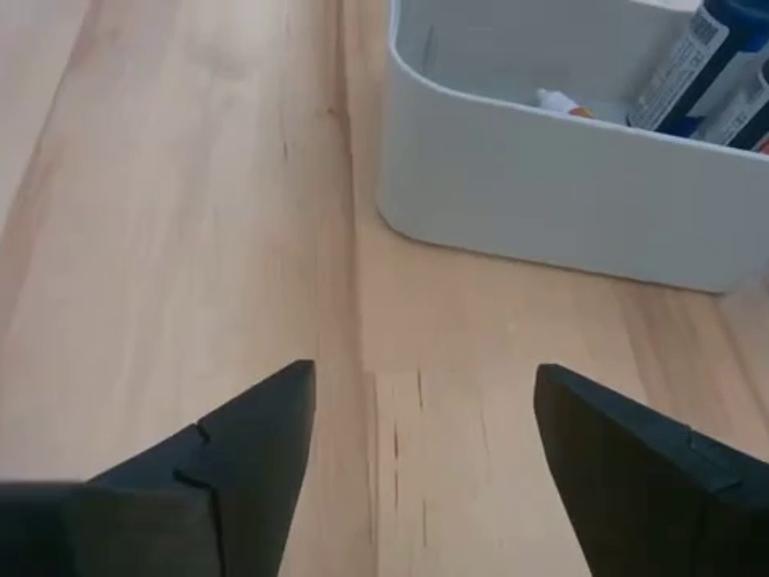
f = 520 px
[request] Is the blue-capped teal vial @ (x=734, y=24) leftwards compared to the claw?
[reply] No.
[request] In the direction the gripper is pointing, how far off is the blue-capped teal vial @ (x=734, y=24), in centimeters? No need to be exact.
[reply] Still 15 cm.
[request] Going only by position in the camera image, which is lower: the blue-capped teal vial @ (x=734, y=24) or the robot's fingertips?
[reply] In the camera image, the robot's fingertips appear lower than the blue-capped teal vial @ (x=734, y=24).
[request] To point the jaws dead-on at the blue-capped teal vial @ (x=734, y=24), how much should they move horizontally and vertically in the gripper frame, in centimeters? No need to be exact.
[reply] Move 14 cm to the right and 9 cm up.
